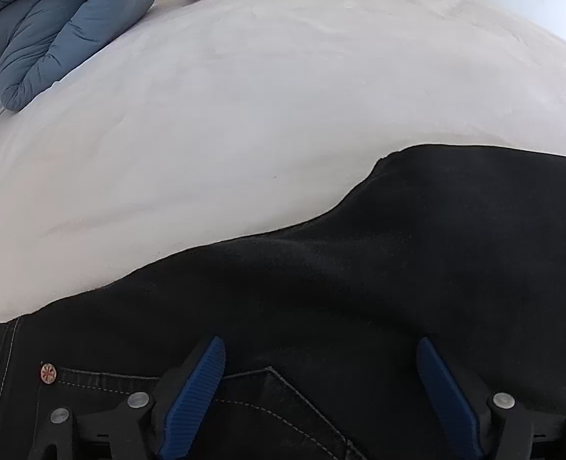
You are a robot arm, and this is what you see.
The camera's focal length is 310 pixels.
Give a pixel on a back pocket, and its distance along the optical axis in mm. (299, 416), 94 mm
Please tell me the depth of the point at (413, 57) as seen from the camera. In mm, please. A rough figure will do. Around 265 mm
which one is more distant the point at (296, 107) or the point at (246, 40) The point at (246, 40)
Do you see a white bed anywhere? Yep
